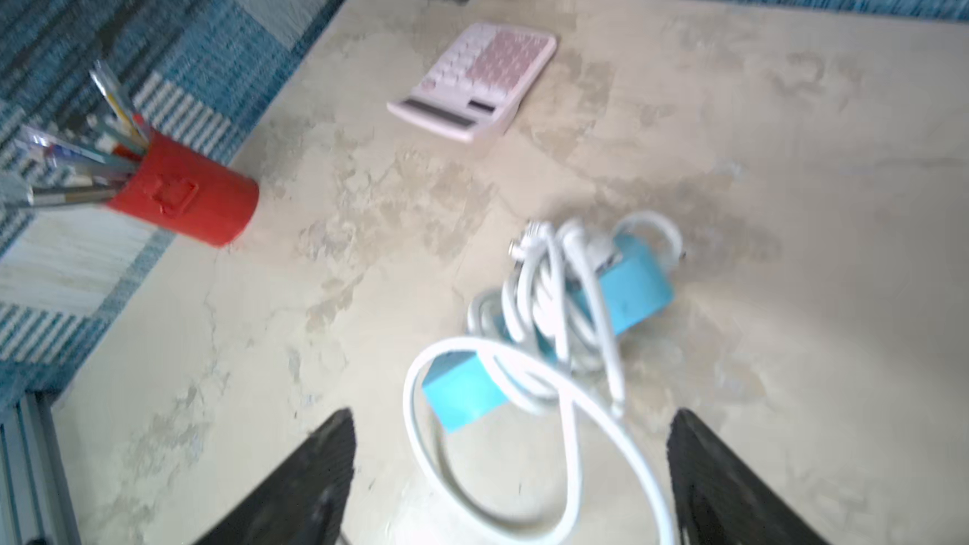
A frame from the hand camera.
Q1. To focus on the blue power strip instead of the pink calculator, should a photographer set the lens nearer or farther? Format: JSON
A1. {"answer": "nearer"}

Q2. If a waterline drawn on the image rose steadily from its bottom edge, which of the blue power strip or the pink calculator would it reach first? Format: JSON
A2. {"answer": "the blue power strip"}

Q3. If you push the pink calculator sideways from its left side, as seen from the camera, does it move toward the gripper or away from the gripper? Format: JSON
A3. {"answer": "toward the gripper"}

